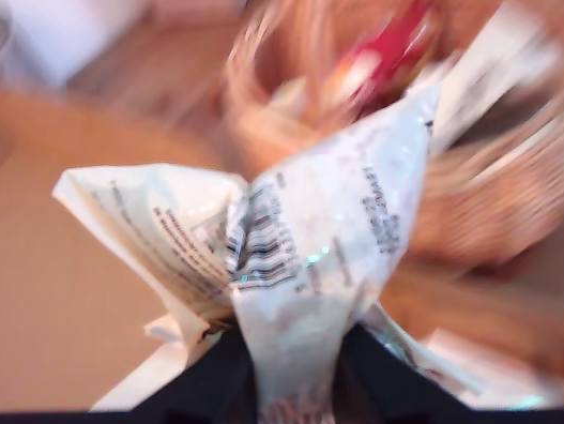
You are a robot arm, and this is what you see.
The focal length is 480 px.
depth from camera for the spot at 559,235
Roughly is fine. 0.32 meters
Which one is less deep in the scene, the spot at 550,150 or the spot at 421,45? the spot at 550,150
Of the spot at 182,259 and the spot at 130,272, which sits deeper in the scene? the spot at 130,272
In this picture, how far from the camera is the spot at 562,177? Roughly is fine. 0.26 meters
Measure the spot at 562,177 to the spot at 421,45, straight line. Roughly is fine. 0.12 meters
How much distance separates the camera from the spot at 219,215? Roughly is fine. 0.10 meters
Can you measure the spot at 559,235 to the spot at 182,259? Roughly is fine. 0.29 meters
